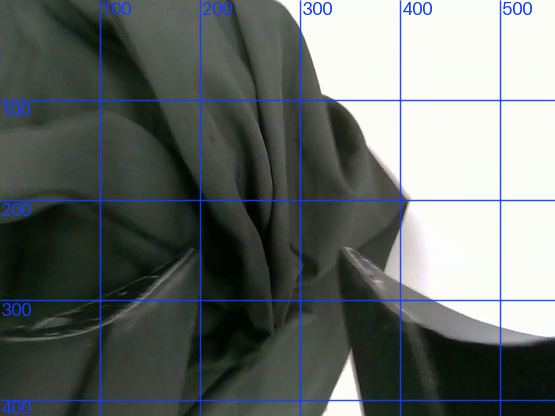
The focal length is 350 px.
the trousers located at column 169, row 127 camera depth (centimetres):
11.7
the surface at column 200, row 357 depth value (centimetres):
14.6
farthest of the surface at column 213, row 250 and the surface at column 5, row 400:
surface at column 213, row 250
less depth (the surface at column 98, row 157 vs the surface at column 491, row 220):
surface at column 98, row 157
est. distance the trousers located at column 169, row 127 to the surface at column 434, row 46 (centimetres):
21.8
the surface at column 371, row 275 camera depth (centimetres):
11.1
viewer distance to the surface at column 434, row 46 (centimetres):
24.9
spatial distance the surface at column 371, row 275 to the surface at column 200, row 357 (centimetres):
8.2
